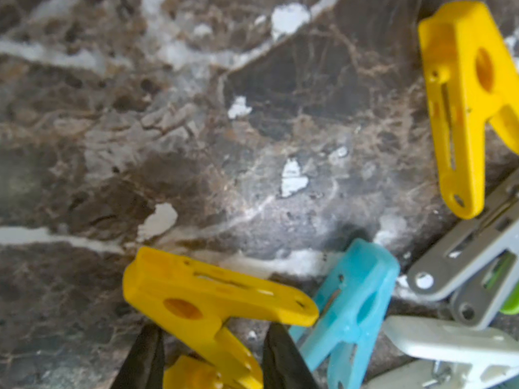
Relative to the jaws, the side-to-side position of the yellow clothespin @ column 187, row 293 is 0.006 meters left.
To aim directly at the yellow clothespin @ column 187, row 293, the end effector must shift, in its own camera frame, up.
